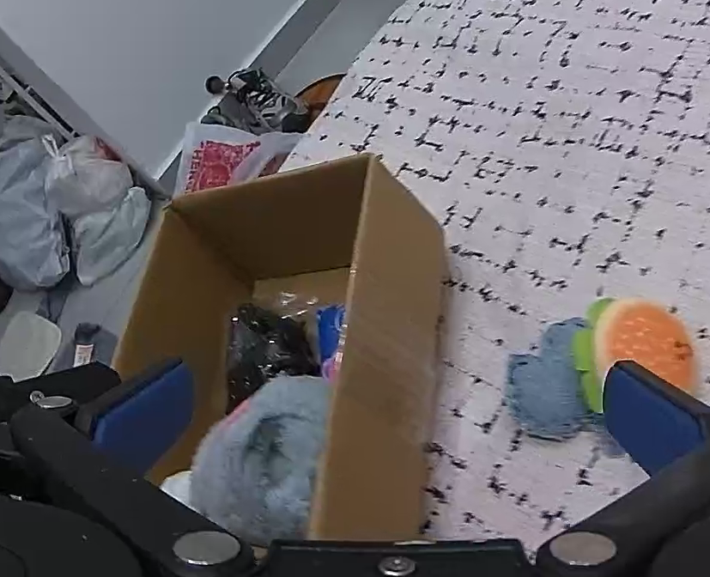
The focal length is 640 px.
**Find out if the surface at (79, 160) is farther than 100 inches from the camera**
No.

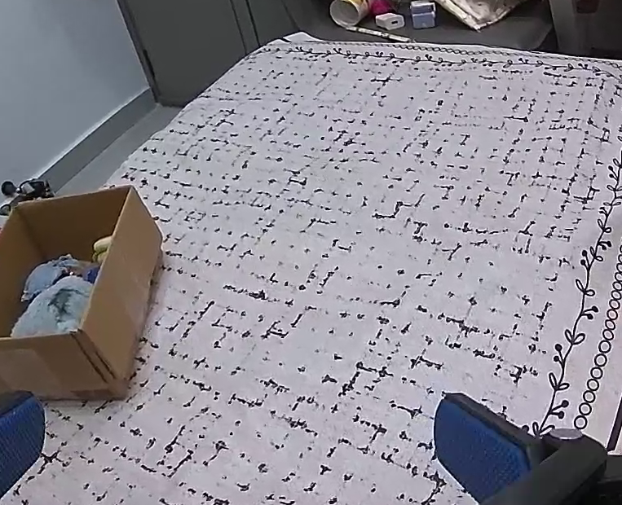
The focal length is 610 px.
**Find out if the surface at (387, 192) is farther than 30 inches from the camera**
No.

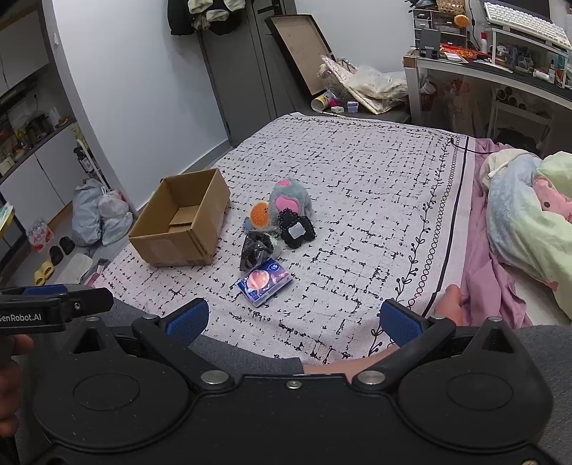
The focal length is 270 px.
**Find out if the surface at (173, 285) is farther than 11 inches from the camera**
Yes.

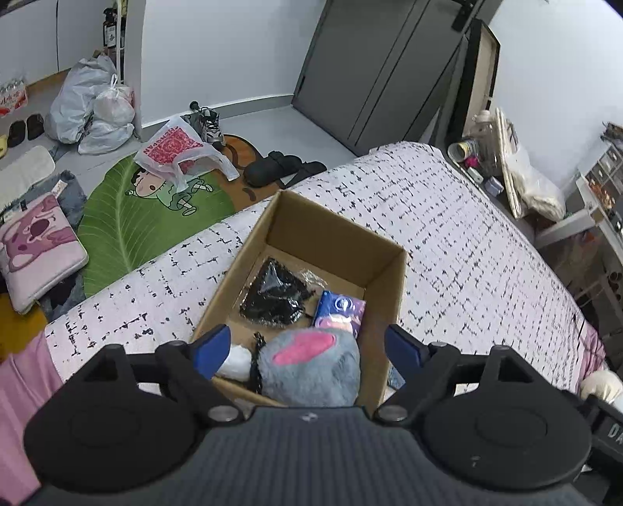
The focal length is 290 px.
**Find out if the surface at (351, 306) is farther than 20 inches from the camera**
No.

